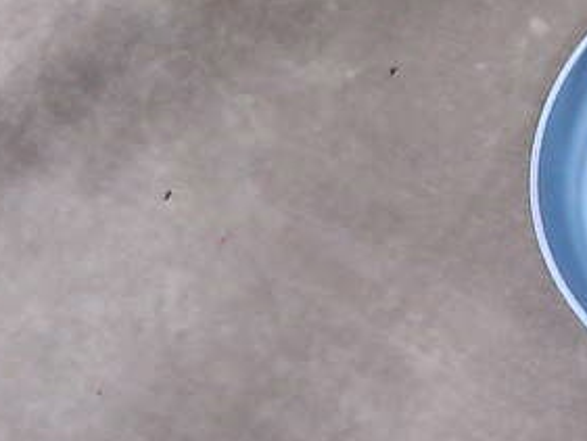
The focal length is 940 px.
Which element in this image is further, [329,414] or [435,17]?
[435,17]

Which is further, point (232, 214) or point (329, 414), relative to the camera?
point (232, 214)

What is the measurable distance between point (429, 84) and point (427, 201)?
59mm

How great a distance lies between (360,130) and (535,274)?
0.11m

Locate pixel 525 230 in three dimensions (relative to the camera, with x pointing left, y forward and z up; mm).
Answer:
(-93, 372, -4)

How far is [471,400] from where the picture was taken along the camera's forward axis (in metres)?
0.35

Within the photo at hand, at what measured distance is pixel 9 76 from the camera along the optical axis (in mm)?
541

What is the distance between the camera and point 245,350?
40.1cm

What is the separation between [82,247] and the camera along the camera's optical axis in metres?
0.46

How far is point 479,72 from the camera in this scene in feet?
1.36

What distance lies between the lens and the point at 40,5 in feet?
1.83

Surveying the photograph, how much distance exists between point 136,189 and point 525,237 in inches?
7.60

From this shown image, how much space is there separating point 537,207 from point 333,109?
125mm

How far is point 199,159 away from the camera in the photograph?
18.09 inches

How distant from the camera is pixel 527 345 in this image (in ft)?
1.15

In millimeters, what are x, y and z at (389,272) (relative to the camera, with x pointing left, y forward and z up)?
(-39, 388, -21)

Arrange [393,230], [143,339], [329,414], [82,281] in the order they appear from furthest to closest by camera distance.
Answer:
1. [82,281]
2. [143,339]
3. [393,230]
4. [329,414]

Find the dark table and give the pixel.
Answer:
(262, 228)
